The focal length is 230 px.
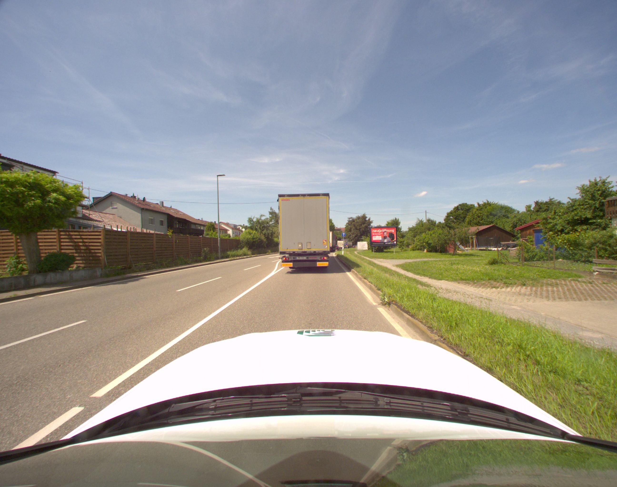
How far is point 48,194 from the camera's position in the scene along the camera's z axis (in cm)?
853

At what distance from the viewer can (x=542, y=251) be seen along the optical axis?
17.8 meters

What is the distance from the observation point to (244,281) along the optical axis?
9.66 meters

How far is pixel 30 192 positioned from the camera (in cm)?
811

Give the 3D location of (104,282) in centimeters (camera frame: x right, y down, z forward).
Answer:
(-845, 162, 936)

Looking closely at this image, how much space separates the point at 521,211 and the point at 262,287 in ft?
210

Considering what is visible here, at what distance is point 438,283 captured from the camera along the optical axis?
10.5 metres

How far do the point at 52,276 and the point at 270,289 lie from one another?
335 inches

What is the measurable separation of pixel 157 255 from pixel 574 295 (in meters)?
19.5

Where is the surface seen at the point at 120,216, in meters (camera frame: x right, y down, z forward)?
(-30.59, -4.11, 36.64)

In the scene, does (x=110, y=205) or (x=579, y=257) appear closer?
(x=579, y=257)

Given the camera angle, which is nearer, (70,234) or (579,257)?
(70,234)

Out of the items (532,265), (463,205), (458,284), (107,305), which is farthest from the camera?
(463,205)

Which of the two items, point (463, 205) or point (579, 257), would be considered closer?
point (579, 257)

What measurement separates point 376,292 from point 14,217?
42.3ft

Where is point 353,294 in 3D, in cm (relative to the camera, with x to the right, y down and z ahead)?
(118, 151, 677)

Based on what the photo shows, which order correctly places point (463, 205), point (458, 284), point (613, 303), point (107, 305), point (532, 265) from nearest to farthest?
point (107, 305) < point (613, 303) < point (458, 284) < point (532, 265) < point (463, 205)

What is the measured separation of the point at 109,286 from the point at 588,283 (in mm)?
19309

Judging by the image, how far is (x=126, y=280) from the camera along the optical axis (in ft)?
33.6

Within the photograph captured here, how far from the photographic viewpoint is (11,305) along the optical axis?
20.1 feet

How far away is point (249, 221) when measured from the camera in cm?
3832

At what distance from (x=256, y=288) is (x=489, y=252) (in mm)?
37883

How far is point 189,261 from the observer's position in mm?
17098
